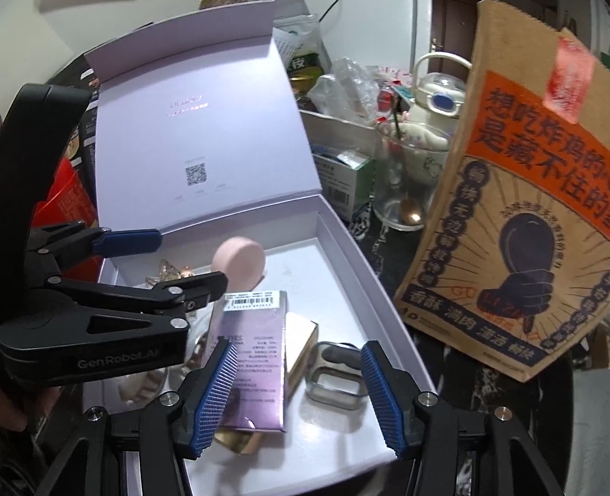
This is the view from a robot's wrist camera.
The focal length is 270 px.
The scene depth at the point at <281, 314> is sixteen centimetres.
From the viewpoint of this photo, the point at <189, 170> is twenty-three centimetres away.
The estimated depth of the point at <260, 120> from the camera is twenty-five centimetres.
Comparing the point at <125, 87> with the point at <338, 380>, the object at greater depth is the point at <125, 87>.
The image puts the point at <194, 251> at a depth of twenty-five centimetres.
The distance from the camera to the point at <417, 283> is eighteen centimetres.
